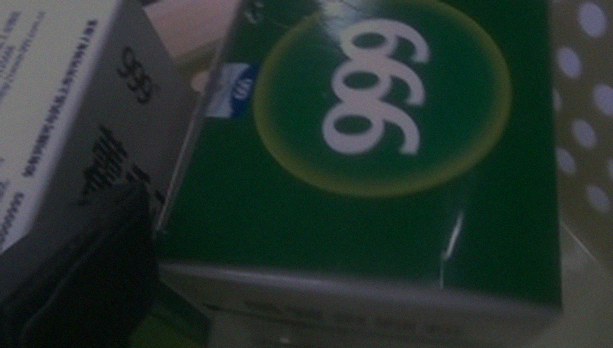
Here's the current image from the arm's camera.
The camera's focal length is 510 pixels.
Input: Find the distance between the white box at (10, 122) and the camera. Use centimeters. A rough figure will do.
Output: 9 cm
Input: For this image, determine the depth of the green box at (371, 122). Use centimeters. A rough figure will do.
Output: 10 cm
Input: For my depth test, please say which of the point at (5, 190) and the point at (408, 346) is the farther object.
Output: The point at (408, 346)
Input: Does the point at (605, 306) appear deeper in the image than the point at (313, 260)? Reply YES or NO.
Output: YES
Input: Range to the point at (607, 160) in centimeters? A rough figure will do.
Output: 14 cm
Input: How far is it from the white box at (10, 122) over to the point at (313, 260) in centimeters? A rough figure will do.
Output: 6 cm
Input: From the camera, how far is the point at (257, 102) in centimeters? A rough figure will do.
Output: 11 cm
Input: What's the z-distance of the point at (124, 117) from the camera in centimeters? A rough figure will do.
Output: 11 cm
